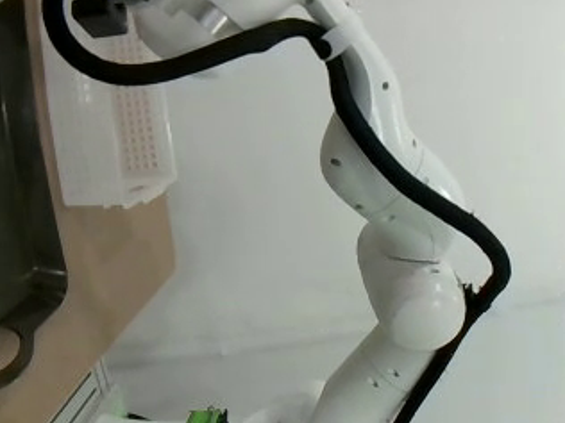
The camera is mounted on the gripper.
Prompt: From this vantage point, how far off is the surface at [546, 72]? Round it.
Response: 136 centimetres.

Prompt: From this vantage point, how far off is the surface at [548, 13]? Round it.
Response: 132 centimetres.

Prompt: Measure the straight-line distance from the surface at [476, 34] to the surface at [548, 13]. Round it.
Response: 18 centimetres.

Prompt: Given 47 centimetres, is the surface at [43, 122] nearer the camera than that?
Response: No.

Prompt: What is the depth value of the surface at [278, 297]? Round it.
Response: 159 centimetres.

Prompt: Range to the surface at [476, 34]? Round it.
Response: 136 centimetres.

